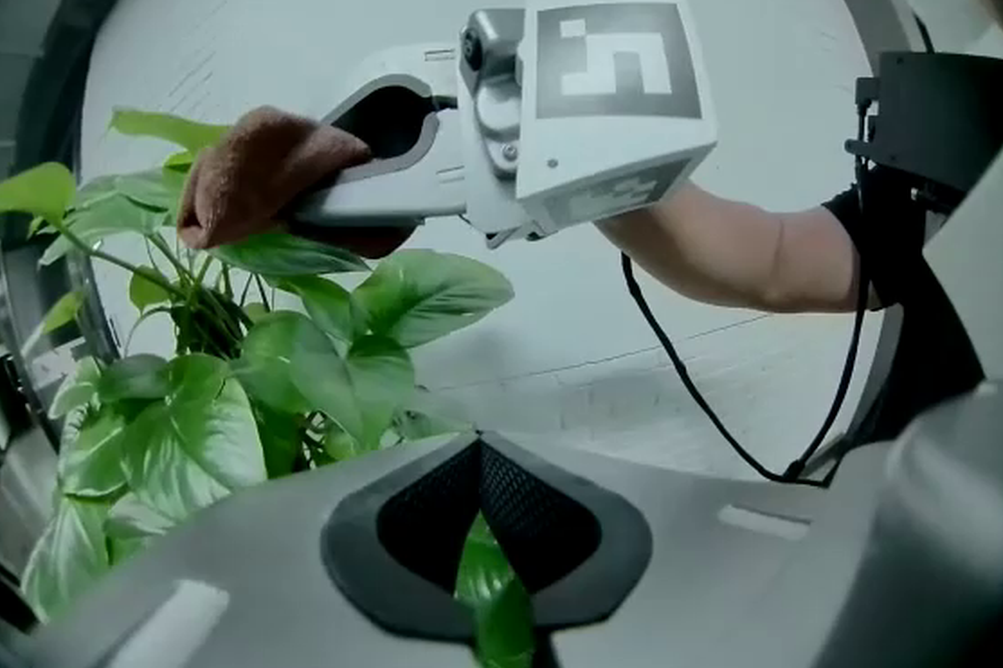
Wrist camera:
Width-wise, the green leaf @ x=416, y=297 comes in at 16.3 cm.
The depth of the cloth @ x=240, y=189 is 10.3 cm.
